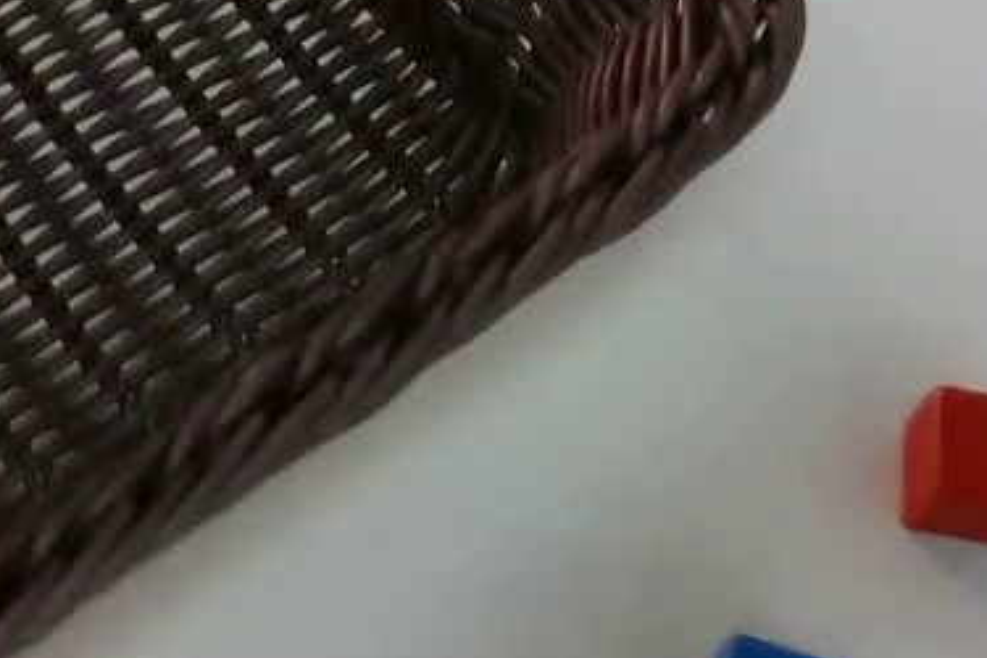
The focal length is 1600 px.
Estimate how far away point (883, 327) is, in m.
0.447
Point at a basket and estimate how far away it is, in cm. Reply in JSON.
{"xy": [22, 96], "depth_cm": 45.7}
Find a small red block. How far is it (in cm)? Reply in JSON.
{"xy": [975, 448], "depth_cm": 40.1}
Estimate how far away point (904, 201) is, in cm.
46.5
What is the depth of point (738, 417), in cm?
43.4
